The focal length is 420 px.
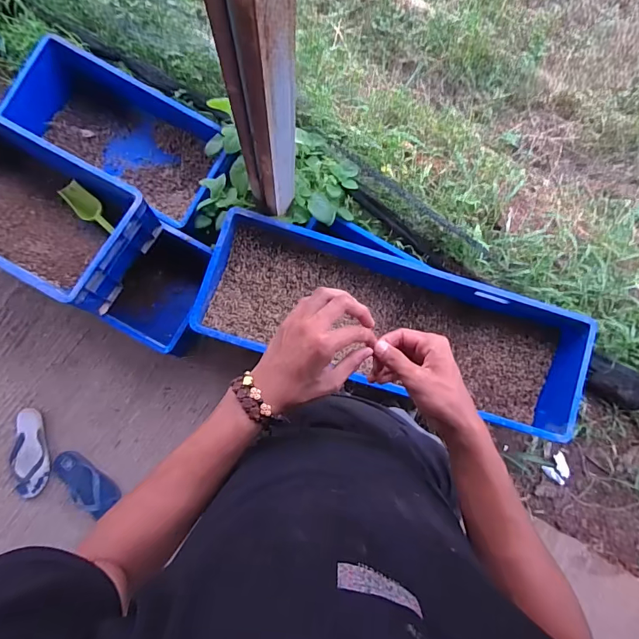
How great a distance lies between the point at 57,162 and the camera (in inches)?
46.99

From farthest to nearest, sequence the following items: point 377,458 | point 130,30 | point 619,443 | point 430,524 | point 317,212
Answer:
point 619,443, point 130,30, point 317,212, point 377,458, point 430,524

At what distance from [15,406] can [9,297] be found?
350mm

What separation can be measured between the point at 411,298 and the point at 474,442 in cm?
84.8

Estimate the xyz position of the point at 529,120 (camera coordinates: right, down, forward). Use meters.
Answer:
(0.789, -0.747, 1.558)

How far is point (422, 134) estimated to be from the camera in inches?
55.86

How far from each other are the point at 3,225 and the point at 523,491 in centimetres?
183.9

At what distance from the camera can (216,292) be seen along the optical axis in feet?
3.679

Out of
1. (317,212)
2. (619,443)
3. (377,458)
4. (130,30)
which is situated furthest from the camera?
(619,443)

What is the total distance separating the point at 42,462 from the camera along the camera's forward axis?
4.315ft

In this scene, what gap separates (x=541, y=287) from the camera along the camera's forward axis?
4.553 ft

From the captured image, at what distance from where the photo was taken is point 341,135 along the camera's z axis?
4.368ft

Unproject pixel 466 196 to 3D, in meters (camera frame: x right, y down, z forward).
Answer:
(0.470, -0.395, 1.330)

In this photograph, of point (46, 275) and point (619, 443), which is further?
point (619, 443)

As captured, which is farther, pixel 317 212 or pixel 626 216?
pixel 626 216

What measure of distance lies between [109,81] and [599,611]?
246.3 centimetres

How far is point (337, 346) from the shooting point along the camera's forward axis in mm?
402

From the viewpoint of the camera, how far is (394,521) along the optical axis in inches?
11.82

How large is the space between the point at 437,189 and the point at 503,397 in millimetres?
691

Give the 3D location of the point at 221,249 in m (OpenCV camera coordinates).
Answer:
(-0.251, -0.180, 1.070)

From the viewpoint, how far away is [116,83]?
136.6 cm

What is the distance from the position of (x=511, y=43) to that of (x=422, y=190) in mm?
705
